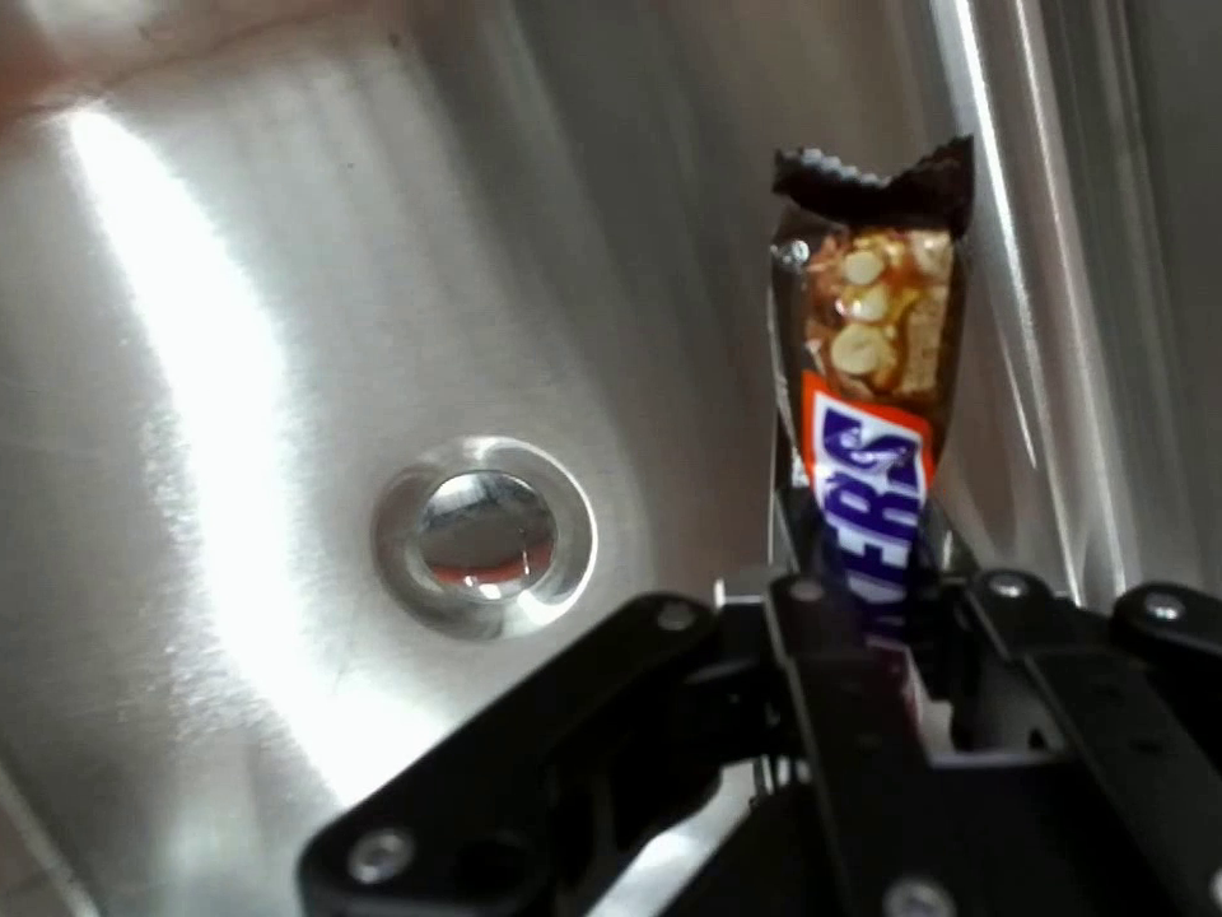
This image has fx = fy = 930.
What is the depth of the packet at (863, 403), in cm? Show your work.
Actual span ~ 2.6 cm
Edges: (779, 397), (950, 410)
Span in pixels = sqrt((950 - 779)**2 + (410 - 397)**2) = 171 px
Depth = focal length * actual span / span in pixels = 930 * 2.6 / 171 = 14.1 cm
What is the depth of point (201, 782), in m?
0.300
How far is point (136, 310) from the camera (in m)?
0.255
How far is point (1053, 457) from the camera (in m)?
0.273
